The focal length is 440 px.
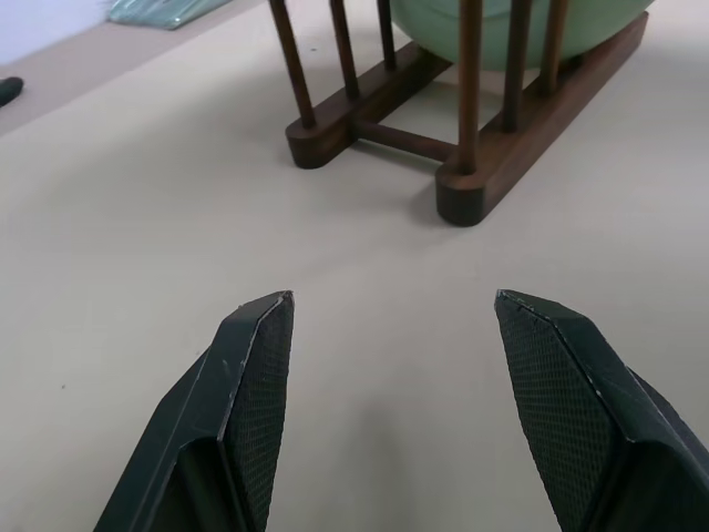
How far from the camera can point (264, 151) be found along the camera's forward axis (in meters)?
0.264

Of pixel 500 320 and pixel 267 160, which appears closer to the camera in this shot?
pixel 500 320

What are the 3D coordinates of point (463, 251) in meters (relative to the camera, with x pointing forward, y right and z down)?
(0.182, 0.045, -0.007)

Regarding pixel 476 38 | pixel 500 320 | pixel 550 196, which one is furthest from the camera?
pixel 550 196

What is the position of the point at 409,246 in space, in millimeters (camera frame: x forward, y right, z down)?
(188, 23, -9)

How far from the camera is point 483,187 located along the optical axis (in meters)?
0.179

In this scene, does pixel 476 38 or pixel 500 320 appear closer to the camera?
pixel 500 320

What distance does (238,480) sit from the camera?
2.50 inches

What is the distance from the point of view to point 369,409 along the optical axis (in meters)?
0.128

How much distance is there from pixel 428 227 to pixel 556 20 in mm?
112

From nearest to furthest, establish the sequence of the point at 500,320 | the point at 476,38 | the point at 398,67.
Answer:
the point at 500,320, the point at 476,38, the point at 398,67

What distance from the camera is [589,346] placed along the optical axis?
7.2cm

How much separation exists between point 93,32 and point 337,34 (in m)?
0.464

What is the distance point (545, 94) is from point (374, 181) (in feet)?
0.321

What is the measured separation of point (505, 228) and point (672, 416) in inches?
5.22

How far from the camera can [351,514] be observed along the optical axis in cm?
10.8

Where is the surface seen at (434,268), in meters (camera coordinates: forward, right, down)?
(0.177, 0.032, 0.000)

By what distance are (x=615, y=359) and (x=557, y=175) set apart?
160 mm

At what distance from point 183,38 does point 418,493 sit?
49.1 cm

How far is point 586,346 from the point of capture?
0.072 metres

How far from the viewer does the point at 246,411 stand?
6.7 centimetres

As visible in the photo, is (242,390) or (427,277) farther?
(427,277)

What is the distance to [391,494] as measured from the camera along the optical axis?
0.367ft
